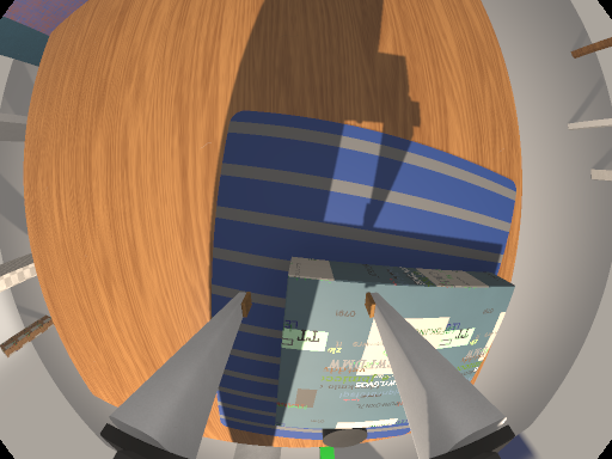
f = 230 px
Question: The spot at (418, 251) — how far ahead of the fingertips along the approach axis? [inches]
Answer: around 2.0 in

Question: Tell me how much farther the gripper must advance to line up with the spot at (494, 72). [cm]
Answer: around 6.4 cm

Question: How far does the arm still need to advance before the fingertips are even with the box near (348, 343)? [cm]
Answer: around 0.7 cm

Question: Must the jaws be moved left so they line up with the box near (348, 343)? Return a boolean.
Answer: false

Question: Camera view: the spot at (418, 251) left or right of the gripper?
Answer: right

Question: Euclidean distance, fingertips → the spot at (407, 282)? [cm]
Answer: around 7.2 cm

